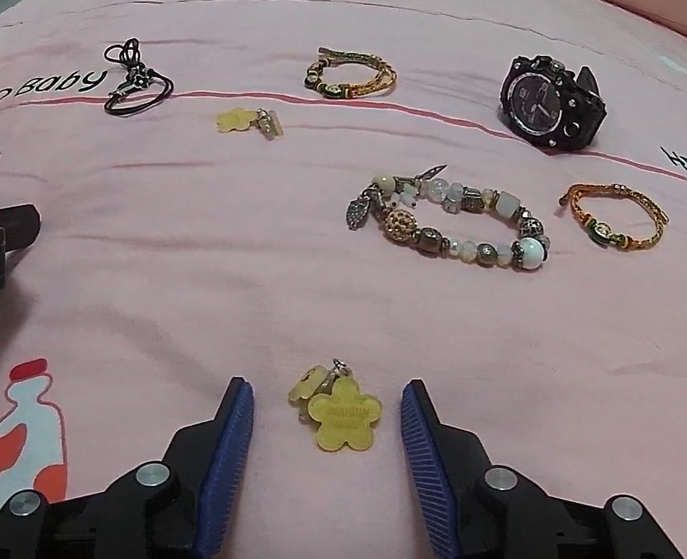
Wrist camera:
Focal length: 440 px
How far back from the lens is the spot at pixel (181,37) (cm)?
The depth is 28.6 centimetres.
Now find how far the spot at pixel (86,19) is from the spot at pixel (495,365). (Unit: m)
That's roughly 0.484 metres.
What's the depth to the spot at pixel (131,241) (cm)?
The depth is 14.6 centimetres.
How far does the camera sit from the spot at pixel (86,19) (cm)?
About 33.9 centimetres.
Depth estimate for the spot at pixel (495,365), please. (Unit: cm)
Approximately 12.6 centimetres.
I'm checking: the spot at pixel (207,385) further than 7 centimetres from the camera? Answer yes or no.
Yes.
